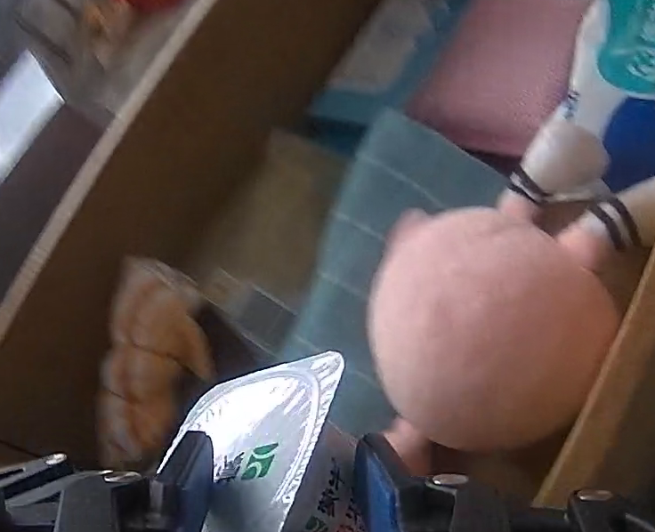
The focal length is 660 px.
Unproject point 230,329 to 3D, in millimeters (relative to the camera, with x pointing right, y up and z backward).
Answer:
(-53, -34, -357)

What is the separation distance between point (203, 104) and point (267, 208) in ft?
0.251

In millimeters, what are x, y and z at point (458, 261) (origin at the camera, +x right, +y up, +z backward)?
(49, 2, -246)

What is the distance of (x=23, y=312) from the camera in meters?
0.331

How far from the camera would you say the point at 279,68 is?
423 mm

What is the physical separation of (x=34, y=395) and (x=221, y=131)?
0.637ft

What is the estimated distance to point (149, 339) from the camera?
334 mm

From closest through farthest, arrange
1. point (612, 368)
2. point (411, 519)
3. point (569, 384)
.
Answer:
1. point (411, 519)
2. point (612, 368)
3. point (569, 384)

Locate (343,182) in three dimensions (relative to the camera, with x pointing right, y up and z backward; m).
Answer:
(0.010, 0.048, -0.379)

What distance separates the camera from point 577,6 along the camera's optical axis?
13.13 inches

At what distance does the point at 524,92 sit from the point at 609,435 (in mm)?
230

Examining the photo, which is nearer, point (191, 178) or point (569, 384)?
point (569, 384)

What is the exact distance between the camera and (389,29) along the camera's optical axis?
43.1 centimetres

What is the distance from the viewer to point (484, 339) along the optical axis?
232 millimetres

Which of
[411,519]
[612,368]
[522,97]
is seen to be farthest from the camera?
[522,97]

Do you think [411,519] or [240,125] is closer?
[411,519]

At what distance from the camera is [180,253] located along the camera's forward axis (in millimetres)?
390

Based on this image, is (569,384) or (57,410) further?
(57,410)

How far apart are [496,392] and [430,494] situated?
0.142m

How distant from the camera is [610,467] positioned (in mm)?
155

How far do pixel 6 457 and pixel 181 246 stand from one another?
0.528ft

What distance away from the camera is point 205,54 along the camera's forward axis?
0.387 m
